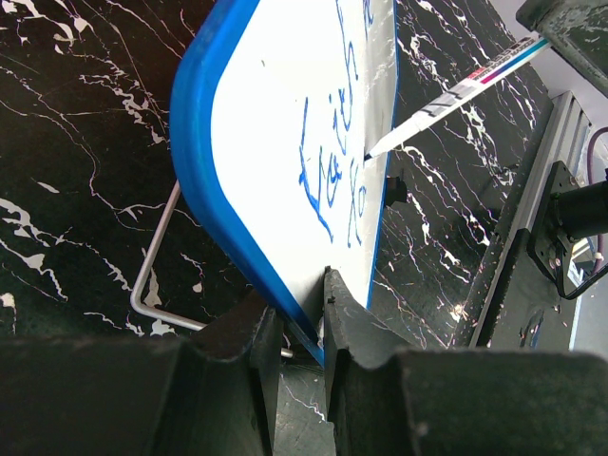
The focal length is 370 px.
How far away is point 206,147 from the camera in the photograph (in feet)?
0.209

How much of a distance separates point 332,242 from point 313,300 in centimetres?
3.4

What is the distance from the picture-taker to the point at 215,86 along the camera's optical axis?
2.56 inches

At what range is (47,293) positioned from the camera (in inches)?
7.13

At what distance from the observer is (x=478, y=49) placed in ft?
1.664

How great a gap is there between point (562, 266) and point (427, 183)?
8.88 inches

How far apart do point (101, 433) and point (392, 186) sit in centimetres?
31.7

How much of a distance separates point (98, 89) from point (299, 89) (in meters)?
0.172

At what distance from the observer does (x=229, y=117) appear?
0.229 feet

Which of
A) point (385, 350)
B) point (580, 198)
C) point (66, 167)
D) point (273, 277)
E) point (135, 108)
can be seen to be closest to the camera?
point (385, 350)

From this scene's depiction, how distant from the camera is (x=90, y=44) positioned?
0.733 ft

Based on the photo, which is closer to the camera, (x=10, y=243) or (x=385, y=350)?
(x=385, y=350)

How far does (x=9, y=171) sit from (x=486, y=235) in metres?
0.412

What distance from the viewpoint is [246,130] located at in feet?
0.253

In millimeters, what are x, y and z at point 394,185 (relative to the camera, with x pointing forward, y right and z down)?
(325, 78, -40)

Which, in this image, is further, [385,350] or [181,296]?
[181,296]

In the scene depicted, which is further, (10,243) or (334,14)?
(10,243)

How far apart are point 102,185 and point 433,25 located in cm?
43.9

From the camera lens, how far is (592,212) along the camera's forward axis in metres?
0.441

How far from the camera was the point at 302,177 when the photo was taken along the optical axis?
0.113m

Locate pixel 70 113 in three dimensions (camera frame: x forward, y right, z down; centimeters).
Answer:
(20.7, -13.3, -6.7)

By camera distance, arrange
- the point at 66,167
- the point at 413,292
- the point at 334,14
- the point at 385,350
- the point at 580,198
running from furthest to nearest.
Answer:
the point at 580,198 → the point at 413,292 → the point at 66,167 → the point at 334,14 → the point at 385,350

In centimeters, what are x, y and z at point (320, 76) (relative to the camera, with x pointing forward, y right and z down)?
(12.4, 0.5, -5.2)
